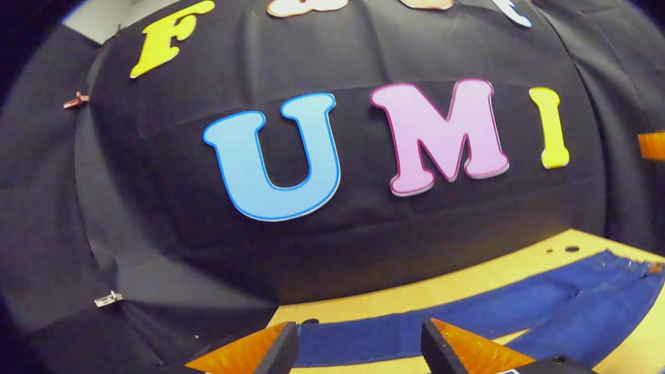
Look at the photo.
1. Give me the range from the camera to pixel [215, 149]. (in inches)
25.1 inches
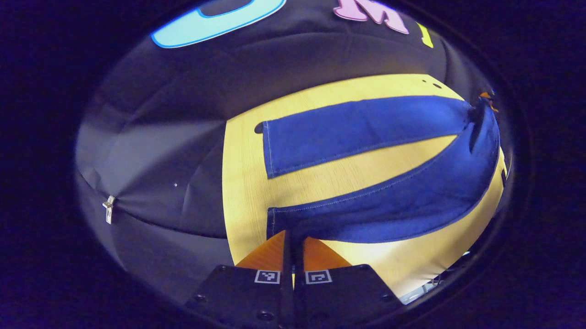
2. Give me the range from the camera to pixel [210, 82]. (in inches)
11.6 inches
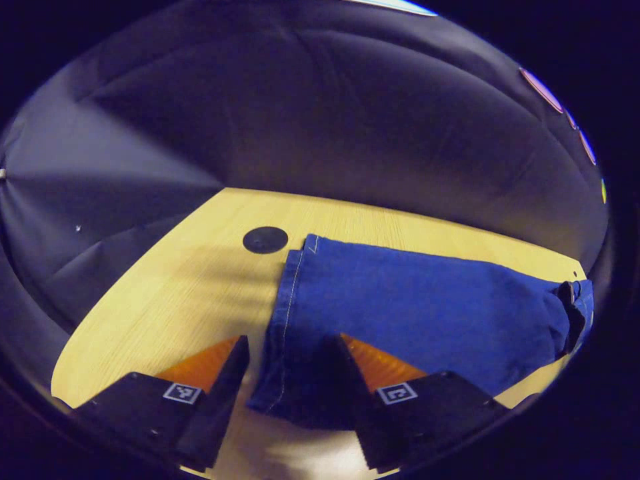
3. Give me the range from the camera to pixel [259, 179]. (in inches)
11.6 inches
